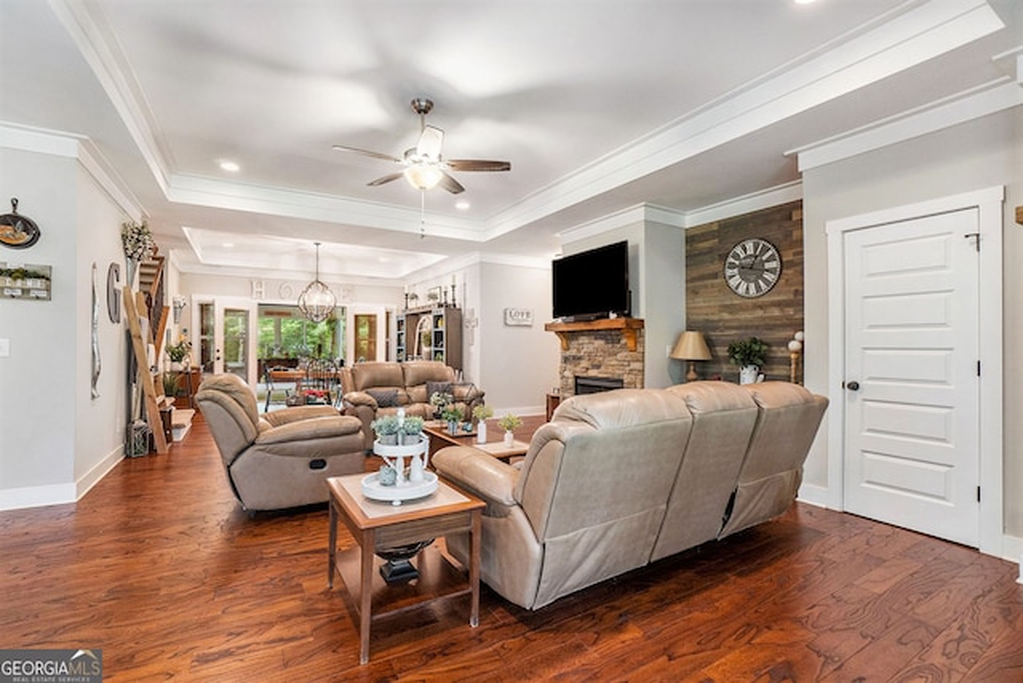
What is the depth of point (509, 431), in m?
3.715
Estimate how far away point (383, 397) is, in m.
5.605
